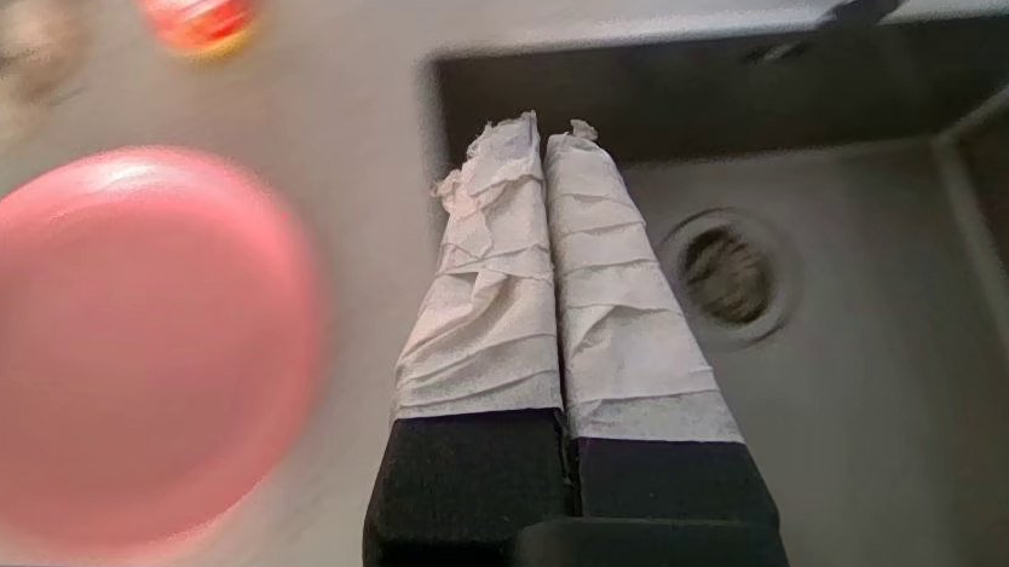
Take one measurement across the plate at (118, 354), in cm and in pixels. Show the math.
True size ≈ 20.1 cm
Edges: (10, 192), (225, 514)
Size in pixels = √((225 − 10)² + (514 − 192)²) = 387 px
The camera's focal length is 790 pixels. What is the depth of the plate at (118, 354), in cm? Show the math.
Distance = focal length × true size / size in pixels = 790 × 20.1 / 387 = 41.0 cm
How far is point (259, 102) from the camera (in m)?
0.467
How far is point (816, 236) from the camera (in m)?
0.698
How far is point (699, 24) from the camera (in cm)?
52.4
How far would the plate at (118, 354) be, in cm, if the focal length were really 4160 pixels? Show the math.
Distance = focal length × true size / size in pixels = 4160 × 20.1 / 387 = 216.1 cm
